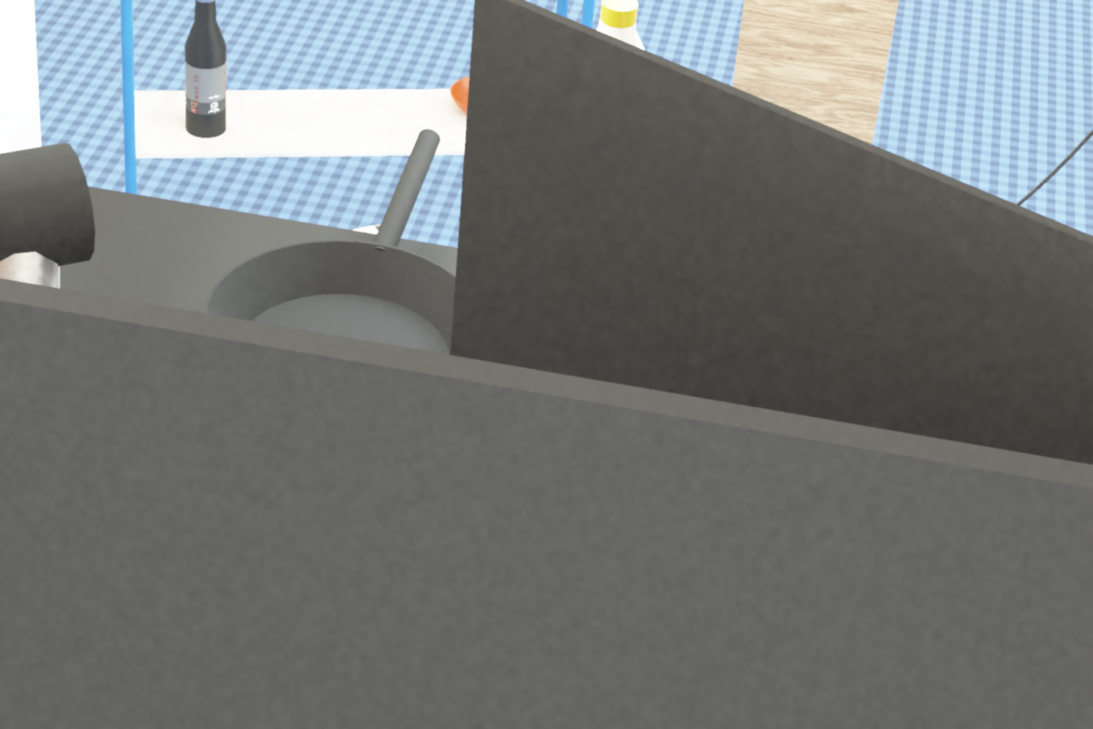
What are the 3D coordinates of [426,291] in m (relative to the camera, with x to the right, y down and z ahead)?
(-0.107, -0.065, 2.109)

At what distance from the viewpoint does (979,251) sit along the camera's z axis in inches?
54.43

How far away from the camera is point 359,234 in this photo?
7.291 feet

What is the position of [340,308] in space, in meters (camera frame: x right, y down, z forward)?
(-0.184, -0.050, 2.109)

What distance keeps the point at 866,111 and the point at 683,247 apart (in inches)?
85.13

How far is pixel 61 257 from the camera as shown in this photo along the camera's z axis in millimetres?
1524

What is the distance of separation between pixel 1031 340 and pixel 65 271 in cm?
103.8

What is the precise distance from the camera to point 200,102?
343.6 cm

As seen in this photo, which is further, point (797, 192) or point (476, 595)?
point (797, 192)

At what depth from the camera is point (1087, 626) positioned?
4.096 feet

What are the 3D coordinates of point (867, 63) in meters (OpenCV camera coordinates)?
(0.488, -0.457, 3.578)

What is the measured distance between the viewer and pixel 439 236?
3.87 metres

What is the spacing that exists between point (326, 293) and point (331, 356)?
89.3 centimetres

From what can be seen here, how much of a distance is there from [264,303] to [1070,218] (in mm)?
2303

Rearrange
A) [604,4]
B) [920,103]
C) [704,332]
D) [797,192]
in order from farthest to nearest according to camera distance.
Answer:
[920,103] → [604,4] → [704,332] → [797,192]

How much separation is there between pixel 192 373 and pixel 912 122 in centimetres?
320.3

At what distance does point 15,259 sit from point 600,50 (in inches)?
15.58

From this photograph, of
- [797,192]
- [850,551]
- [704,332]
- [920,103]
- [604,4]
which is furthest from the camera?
[920,103]

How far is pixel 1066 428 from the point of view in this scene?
1400 mm

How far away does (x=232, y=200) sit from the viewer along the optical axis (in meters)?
3.91

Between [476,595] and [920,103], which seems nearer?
[476,595]

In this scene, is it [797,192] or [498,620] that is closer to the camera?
[498,620]

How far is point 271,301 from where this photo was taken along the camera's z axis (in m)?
2.10
